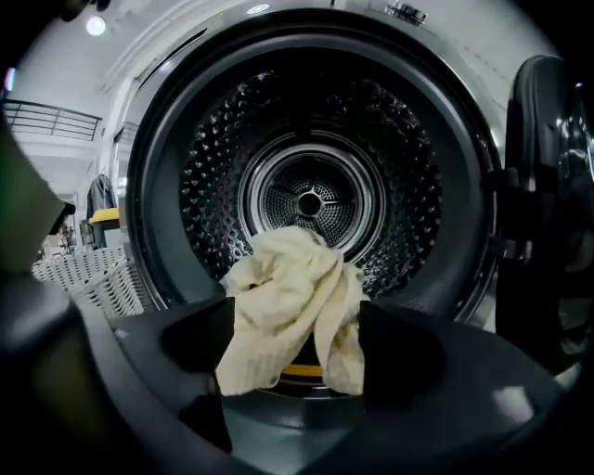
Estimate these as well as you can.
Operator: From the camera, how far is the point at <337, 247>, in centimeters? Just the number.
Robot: 51.5
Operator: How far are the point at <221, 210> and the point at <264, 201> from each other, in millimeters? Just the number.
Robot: 166
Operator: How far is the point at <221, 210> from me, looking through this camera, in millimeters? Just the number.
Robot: 411
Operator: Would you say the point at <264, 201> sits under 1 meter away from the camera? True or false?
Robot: True.
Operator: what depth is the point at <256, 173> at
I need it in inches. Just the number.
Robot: 19.1
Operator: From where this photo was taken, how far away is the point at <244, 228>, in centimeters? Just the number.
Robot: 51.8
